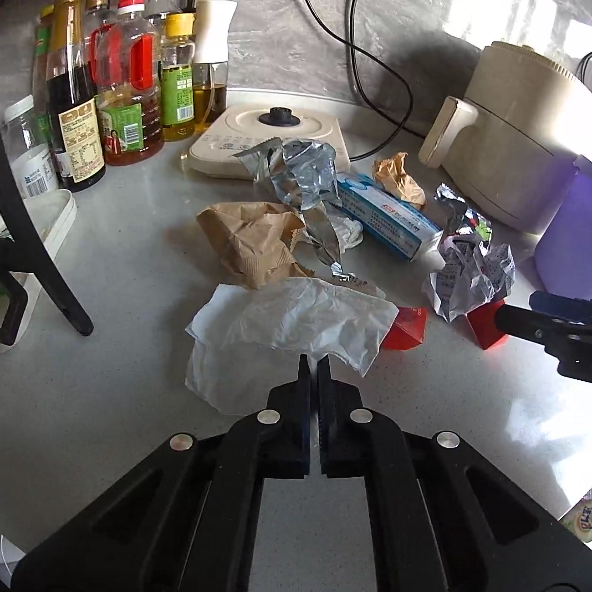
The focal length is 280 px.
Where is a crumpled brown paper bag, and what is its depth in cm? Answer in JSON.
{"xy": [247, 242], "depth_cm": 16.4}
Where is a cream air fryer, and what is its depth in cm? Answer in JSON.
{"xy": [525, 132], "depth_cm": 22.1}
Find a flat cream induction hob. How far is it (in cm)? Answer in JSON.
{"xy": [247, 132], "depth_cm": 28.8}
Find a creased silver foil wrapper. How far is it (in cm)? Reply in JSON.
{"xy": [302, 178], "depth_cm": 20.0}
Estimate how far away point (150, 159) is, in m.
0.275
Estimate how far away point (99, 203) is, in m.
0.215
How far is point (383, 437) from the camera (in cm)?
6.6
